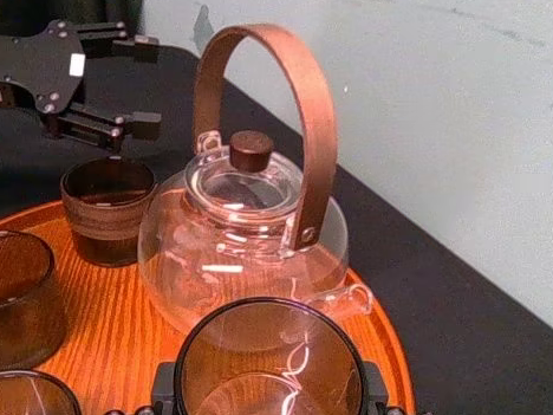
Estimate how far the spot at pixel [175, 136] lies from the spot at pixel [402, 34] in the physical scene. ~27.0 centimeters
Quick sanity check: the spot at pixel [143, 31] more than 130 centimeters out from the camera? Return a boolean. false
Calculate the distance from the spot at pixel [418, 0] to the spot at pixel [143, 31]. ~72.9 centimeters
